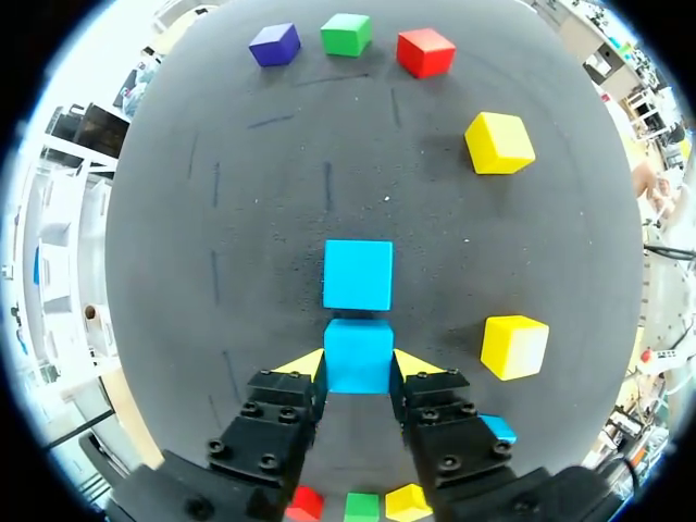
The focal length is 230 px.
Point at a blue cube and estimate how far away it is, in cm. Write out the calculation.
Pixel: (359, 345)
Endpoints: (325, 356), (392, 356)
Apparent size = 392 - 325 = 67 px
Actual size: about 3.0 cm
Distance = focal length * actual size / apparent size = 230 * 3.0 / 67 = 10.3 cm
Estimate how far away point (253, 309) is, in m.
0.133
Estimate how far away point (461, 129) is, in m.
0.123
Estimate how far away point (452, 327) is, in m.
0.125
